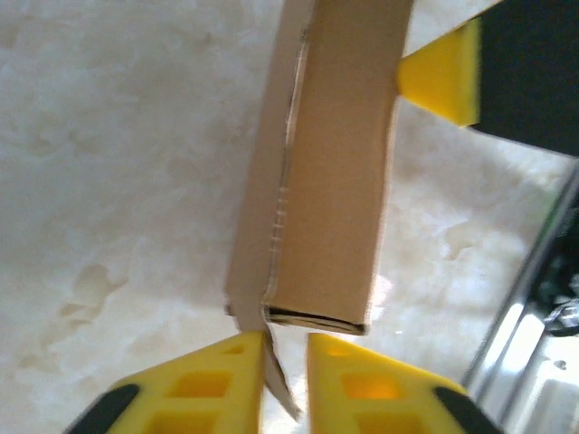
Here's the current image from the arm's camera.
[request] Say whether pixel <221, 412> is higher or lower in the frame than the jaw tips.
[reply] lower
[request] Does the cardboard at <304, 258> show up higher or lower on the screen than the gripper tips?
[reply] higher
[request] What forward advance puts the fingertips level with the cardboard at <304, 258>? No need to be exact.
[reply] 3 cm
